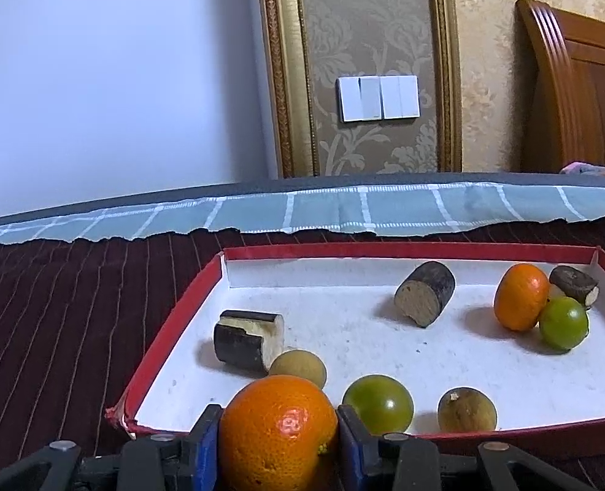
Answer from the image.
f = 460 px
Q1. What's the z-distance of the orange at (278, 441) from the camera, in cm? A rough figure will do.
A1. 12

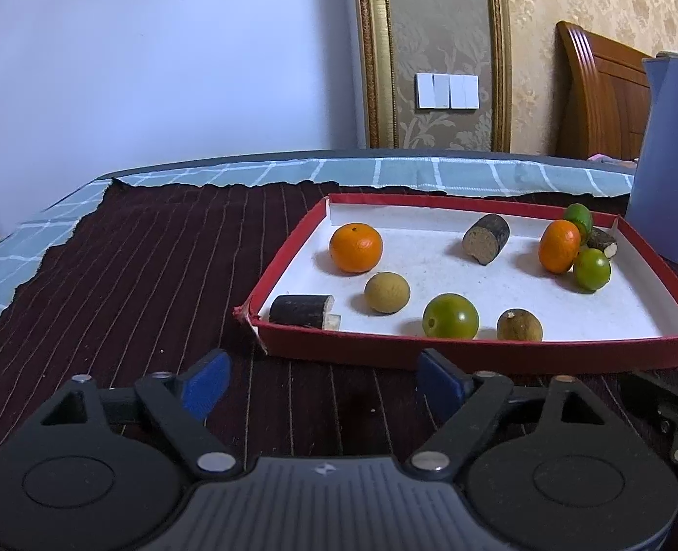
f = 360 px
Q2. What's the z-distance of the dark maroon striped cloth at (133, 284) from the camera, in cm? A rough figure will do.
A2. 31

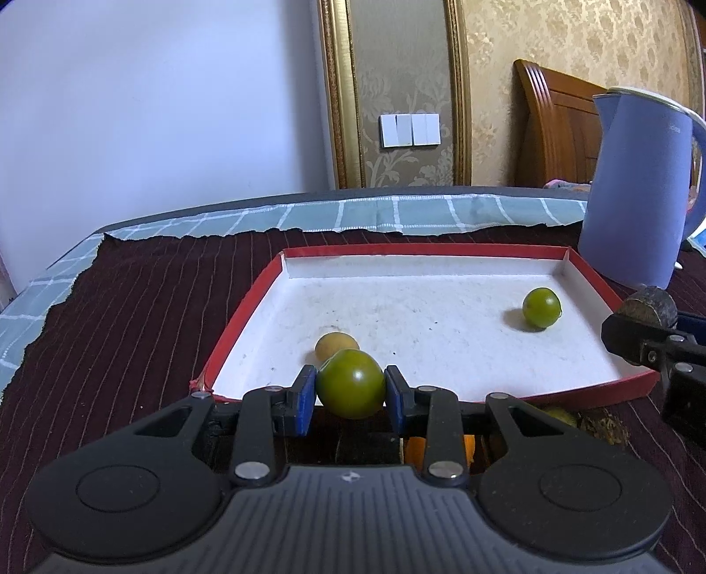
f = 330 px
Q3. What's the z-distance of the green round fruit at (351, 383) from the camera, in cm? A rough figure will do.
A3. 13

